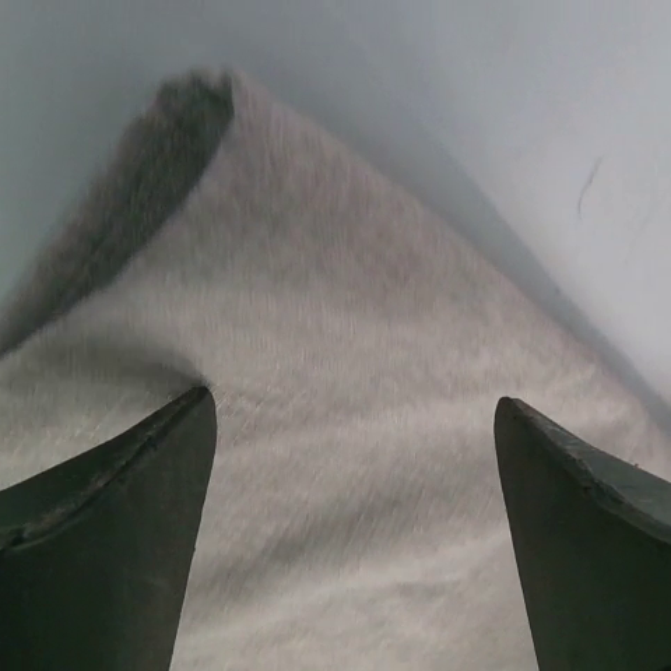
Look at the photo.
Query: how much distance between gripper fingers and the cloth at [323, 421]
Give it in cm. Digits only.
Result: 3.5
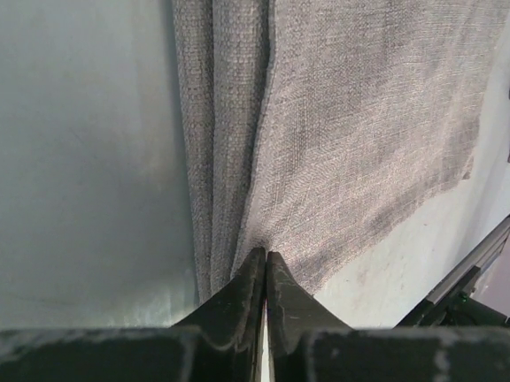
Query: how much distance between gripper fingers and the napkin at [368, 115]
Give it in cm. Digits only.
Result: 8.0
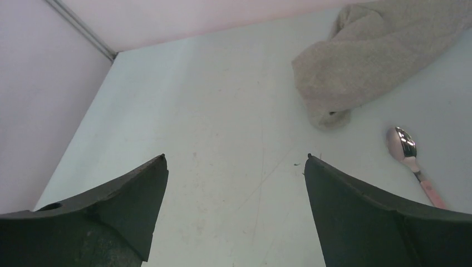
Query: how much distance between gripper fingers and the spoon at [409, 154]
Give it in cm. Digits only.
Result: 37.0
